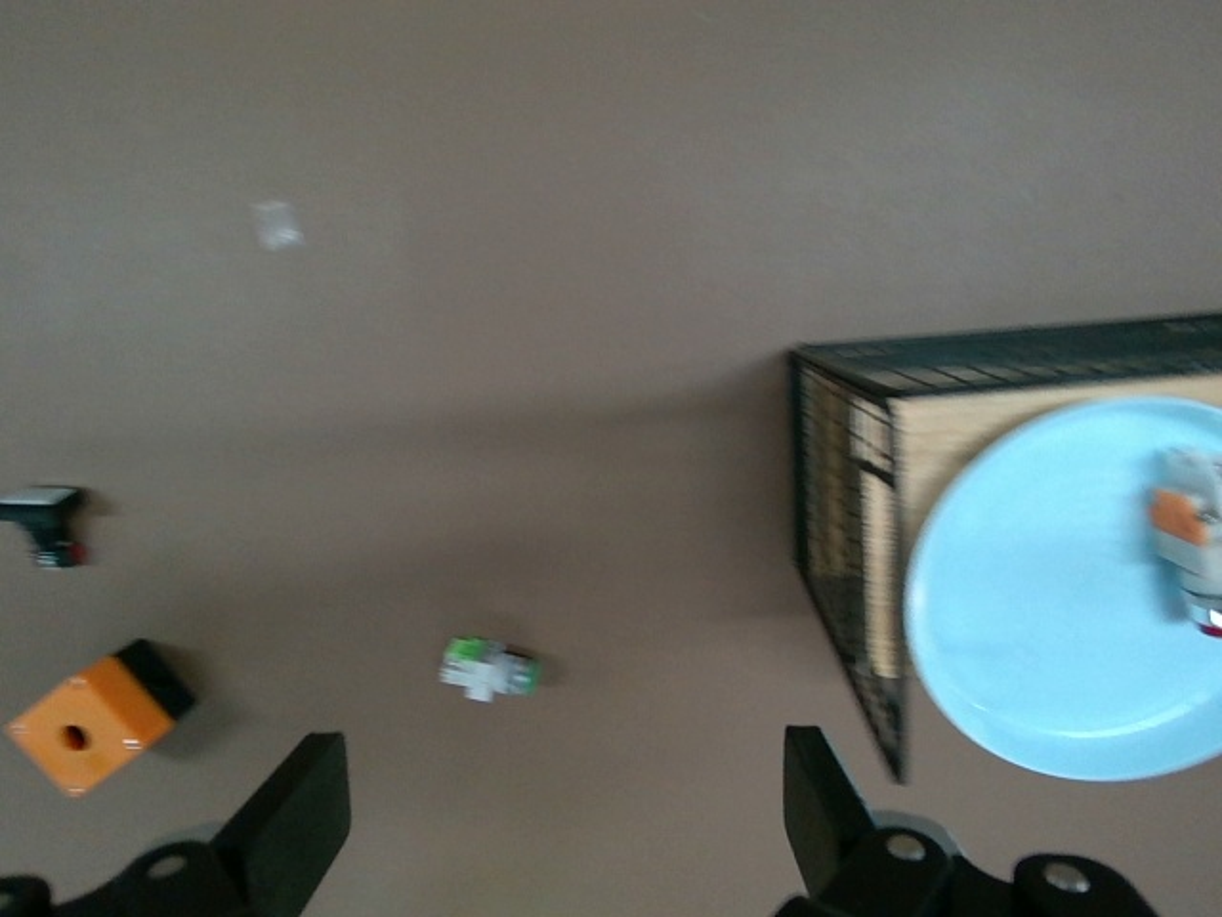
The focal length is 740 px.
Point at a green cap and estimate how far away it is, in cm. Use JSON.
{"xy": [491, 669], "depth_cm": 52.8}
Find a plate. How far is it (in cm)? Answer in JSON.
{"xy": [1051, 612], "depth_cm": 34.2}
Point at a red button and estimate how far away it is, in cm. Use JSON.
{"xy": [79, 554], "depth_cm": 57.2}
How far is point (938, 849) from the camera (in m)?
0.10
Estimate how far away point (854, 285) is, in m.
0.48
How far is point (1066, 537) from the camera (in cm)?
33.2
